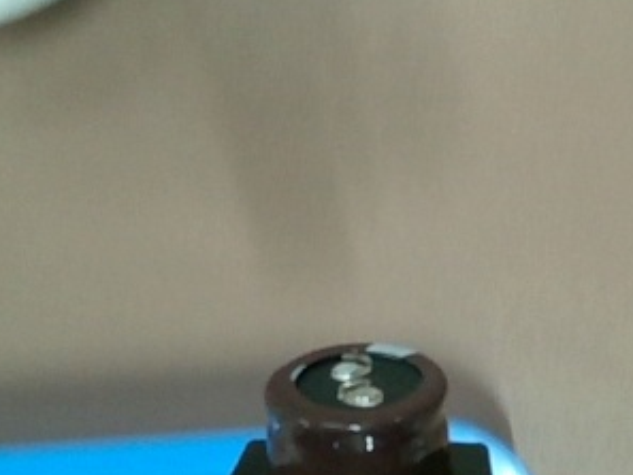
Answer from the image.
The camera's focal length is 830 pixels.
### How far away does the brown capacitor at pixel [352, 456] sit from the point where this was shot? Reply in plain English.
The depth is 13.2 centimetres.

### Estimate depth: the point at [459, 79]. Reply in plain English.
Estimated at 27.1 centimetres.

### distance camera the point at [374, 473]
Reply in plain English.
Around 13.3 centimetres.

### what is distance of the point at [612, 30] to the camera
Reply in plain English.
26.3 centimetres, roughly.

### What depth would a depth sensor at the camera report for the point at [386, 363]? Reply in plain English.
About 15.3 centimetres.

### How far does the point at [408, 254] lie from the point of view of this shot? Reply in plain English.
Looks like 28.0 centimetres.

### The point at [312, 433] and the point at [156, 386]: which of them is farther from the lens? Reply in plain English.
It would be the point at [156, 386].

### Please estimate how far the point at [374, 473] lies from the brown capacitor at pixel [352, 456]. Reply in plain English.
About 0.4 centimetres, straight-line.

